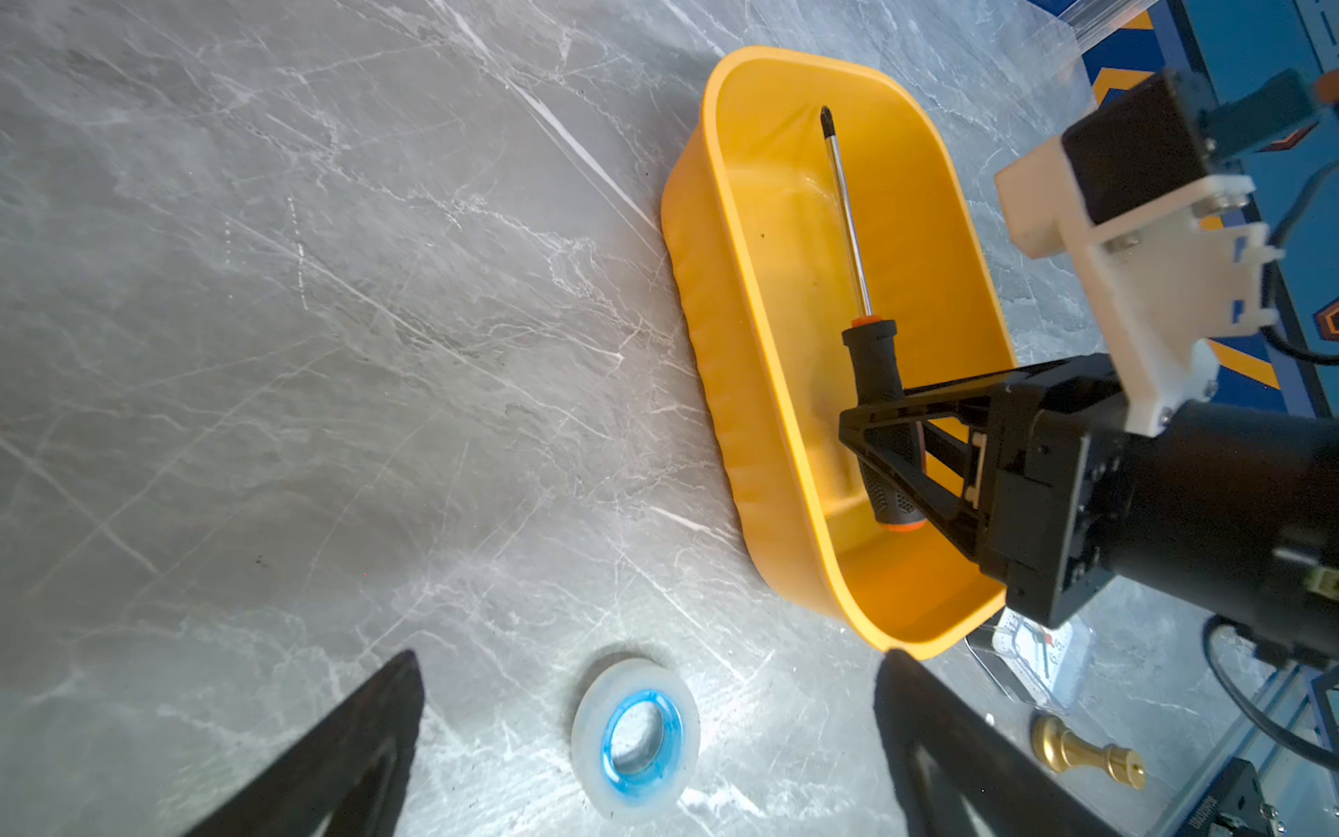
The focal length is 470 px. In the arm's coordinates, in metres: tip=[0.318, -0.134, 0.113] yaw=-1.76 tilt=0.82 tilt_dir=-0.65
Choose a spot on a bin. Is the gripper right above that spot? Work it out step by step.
Bin: at (731, 304)
Spot straight below the gripper: (543, 614)
Error right in the image: about 0.063 m
Error up in the image: about 0.116 m
Image right, in the arm's axes = (cos(yaw), sin(yaw)) = (cos(-1.76), sin(-1.76)) = (-0.188, -0.982)
Image up, in the arm's axes = (-sin(yaw), cos(yaw)) = (0.982, -0.188)
Move = error right * image right + error up * image up = 0.063 * (-0.188, -0.982) + 0.116 * (0.982, -0.188) = (0.102, -0.084) m
Goal = tip + move = (0.318, -0.134) + (0.102, -0.084) = (0.420, -0.218) m
Distance to move = sqrt(0.102^2 + (-0.084)^2) = 0.132 m
Lined up (within 0.02 m)? 0.132 >= 0.02, so no
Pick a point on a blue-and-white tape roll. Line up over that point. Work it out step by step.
Blue-and-white tape roll: at (637, 739)
Spot straight below the gripper: (543, 614)
Error right in the image: about 0.041 m
Error up in the image: about -0.048 m
Image right, in the arm's axes = (cos(yaw), sin(yaw)) = (cos(-1.76), sin(-1.76)) = (-0.188, -0.982)
Image up, in the arm's axes = (-sin(yaw), cos(yaw)) = (0.982, -0.188)
Move = error right * image right + error up * image up = 0.041 * (-0.188, -0.982) + (-0.048) * (0.982, -0.188) = (-0.055, -0.031) m
Goal = tip + move = (0.318, -0.134) + (-0.055, -0.031) = (0.263, -0.165) m
Distance to move = sqrt((-0.055)^2 + (-0.031)^2) = 0.063 m
Already lined up (within 0.02 m)? 0.063 >= 0.02, so no
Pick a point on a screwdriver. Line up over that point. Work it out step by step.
Screwdriver: at (872, 376)
Spot straight below the gripper: (543, 614)
Error right in the image: about 0.156 m
Error up in the image: about 0.101 m
Image right, in the arm's axes = (cos(yaw), sin(yaw)) = (cos(-1.76), sin(-1.76)) = (-0.188, -0.982)
Image up, in the arm's axes = (-sin(yaw), cos(yaw)) = (0.982, -0.188)
Move = error right * image right + error up * image up = 0.156 * (-0.188, -0.982) + 0.101 * (0.982, -0.188) = (0.070, -0.172) m
Goal = tip + move = (0.318, -0.134) + (0.070, -0.172) = (0.388, -0.306) m
Distance to move = sqrt(0.070^2 + (-0.172)^2) = 0.186 m
Already lined up (within 0.02 m)? 0.186 >= 0.02, so no
